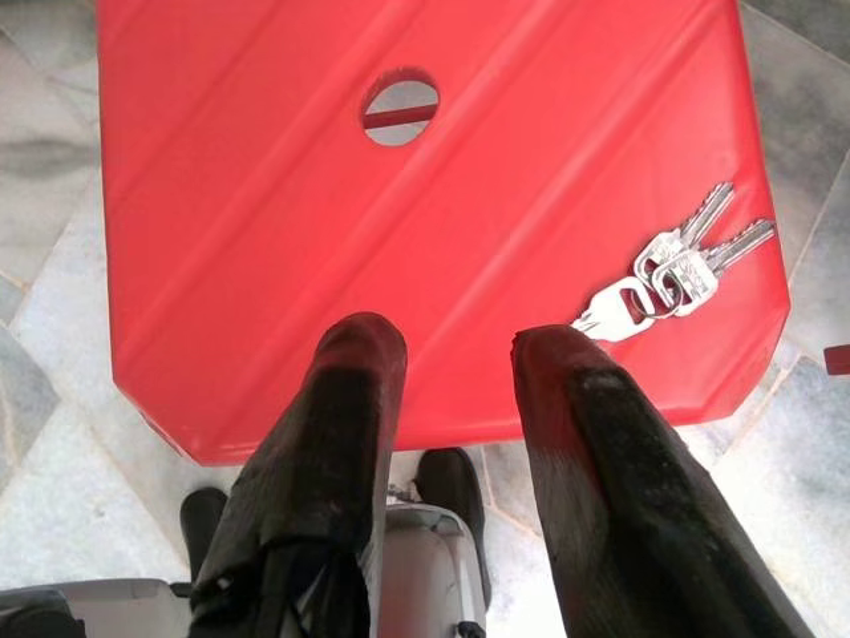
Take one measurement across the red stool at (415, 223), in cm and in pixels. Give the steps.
Actual size ≈ 25.7 cm
Edges: (105, 234), (773, 212)
Size in the image = sqrt((773 - 105)^2 + (234 - 212)^2) = 668 px
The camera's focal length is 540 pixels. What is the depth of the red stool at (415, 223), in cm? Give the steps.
Depth = focal length * actual size / size in the image = 540 * 25.7 / 668 = 20.8 cm
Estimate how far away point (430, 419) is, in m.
0.193
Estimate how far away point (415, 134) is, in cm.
20.9
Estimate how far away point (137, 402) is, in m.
0.211
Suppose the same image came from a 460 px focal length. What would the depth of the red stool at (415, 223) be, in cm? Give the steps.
Depth = focal length * actual size / size in the image = 460 * 25.7 / 668 = 17.7 cm
